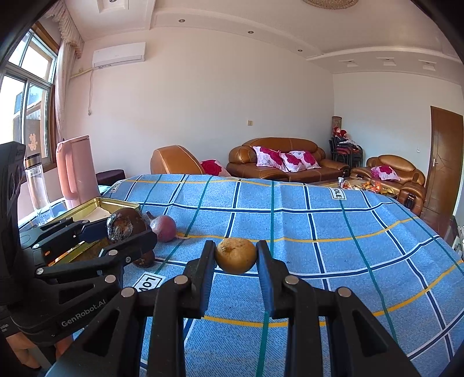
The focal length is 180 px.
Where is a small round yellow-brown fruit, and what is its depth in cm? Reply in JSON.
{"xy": [235, 255], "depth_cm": 10.4}
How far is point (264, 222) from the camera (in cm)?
33.5
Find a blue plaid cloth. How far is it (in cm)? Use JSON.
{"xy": [361, 241], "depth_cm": 24.8}
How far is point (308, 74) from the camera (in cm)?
296.7
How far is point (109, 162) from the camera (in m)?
2.044
